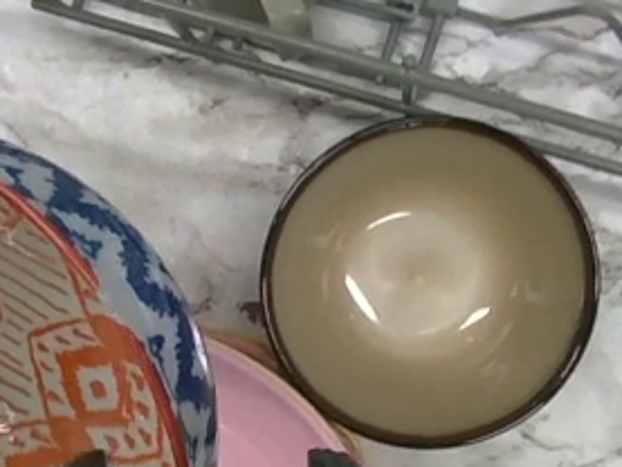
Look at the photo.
Checking: how far is pixel (x=5, y=63) from my camera right now in inches? No need to be exact. Number only.
15

need distance pixel (x=346, y=32) to pixel (x=39, y=68)
In inches, please. No need to be exact. Number only.
5

From the camera, how far is pixel (x=346, y=32) in inches? No need to be exact. Number only.
14

camera distance: pixel (x=270, y=266) less than pixel (x=39, y=68)? Yes or no?
Yes

What's the depth to pixel (x=441, y=88) in inches? No need to be exact. Number only.
12

What's the distance from my viewpoint to pixel (x=104, y=432) in inches? No need to be exact. Number only.
8

What's the range from the camera to pixel (x=353, y=257) in inches? No need to be exact. Number only.
14

